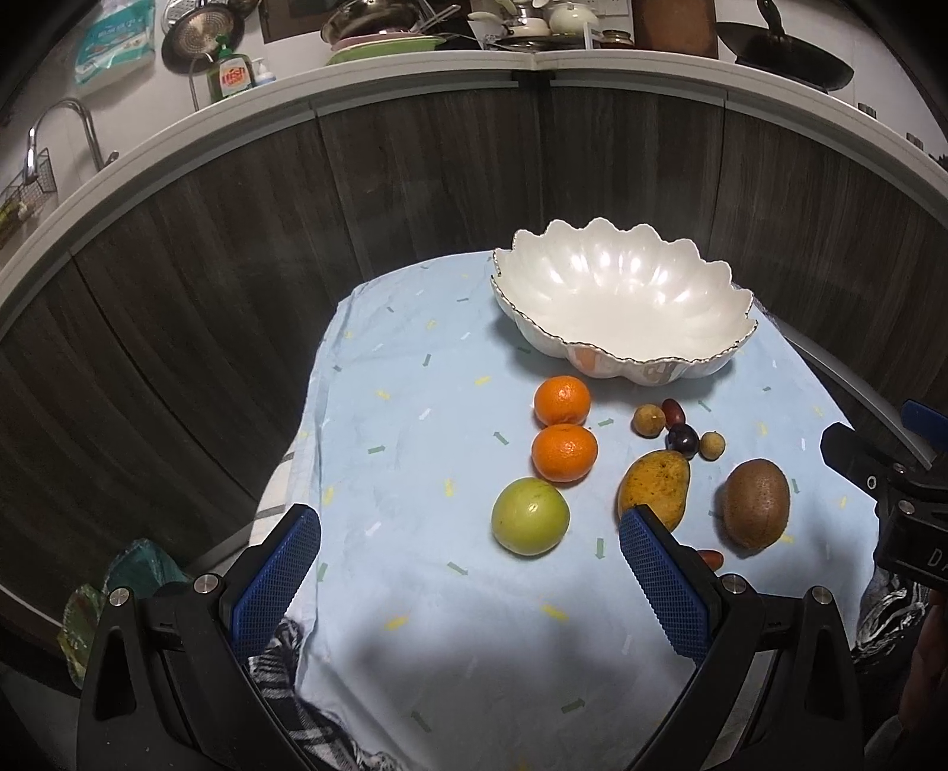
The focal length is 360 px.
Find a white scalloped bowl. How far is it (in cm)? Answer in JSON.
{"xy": [630, 303], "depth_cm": 38.9}
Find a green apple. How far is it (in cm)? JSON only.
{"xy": [531, 512], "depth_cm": 20.0}
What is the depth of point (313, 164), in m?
0.402
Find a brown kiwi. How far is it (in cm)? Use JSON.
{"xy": [755, 491], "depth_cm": 17.8}
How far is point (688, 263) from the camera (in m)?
0.367
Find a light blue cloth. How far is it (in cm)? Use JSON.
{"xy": [452, 652], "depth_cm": 18.1}
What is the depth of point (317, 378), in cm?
35.4
